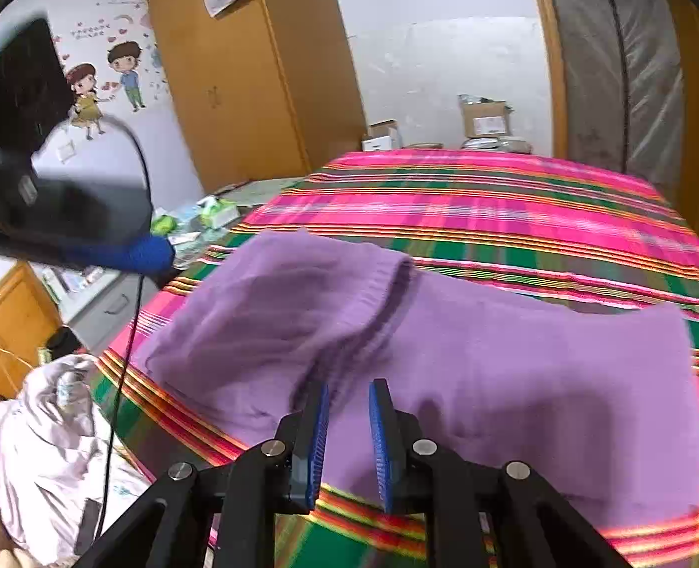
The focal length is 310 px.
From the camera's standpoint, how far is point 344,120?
1309 mm

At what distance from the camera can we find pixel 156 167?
1.33 m

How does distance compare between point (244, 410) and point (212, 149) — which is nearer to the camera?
point (244, 410)

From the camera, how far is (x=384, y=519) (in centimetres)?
12.5

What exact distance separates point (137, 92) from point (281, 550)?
1857 millimetres

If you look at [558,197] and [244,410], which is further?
[558,197]

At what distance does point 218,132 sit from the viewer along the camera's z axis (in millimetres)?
1252

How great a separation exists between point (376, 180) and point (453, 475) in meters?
0.53

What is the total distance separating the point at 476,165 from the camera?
0.53m

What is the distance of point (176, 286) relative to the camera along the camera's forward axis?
377mm

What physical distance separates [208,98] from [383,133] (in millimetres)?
886

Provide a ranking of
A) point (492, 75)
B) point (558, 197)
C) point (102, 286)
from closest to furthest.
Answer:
point (558, 197) < point (102, 286) < point (492, 75)

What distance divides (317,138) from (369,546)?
1.31 metres

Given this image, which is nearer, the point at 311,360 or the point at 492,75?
the point at 311,360

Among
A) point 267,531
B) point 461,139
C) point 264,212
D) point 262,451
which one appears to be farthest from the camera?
point 461,139

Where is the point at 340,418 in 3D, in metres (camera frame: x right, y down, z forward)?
(-0.006, 0.081, 0.175)

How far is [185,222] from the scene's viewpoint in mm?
1042

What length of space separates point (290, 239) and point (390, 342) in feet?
0.49

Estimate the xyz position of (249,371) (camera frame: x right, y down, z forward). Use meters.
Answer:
(-0.069, 0.059, 0.196)

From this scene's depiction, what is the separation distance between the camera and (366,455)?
155 mm

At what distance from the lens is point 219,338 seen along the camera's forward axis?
21.5 cm

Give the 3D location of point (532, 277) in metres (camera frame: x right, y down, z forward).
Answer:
(0.172, -0.009, 0.254)

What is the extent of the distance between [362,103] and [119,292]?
1426 mm
